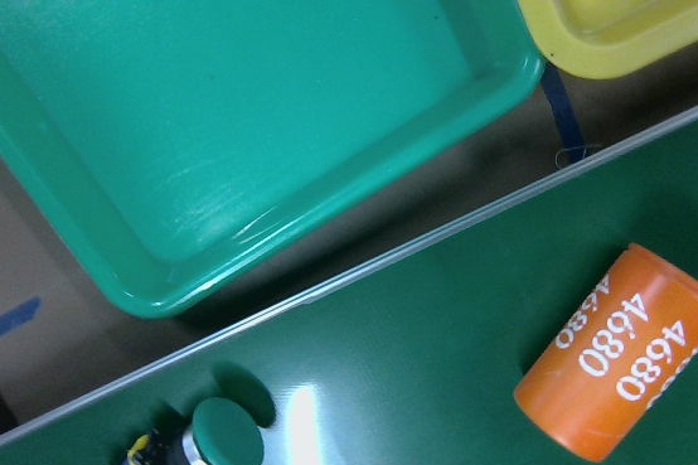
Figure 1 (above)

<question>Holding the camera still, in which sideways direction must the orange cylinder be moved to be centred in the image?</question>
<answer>Left</answer>
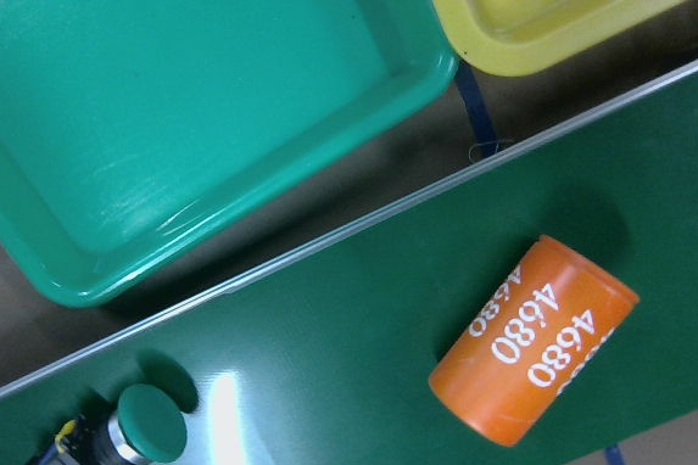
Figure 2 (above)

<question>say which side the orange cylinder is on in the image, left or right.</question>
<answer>Right</answer>
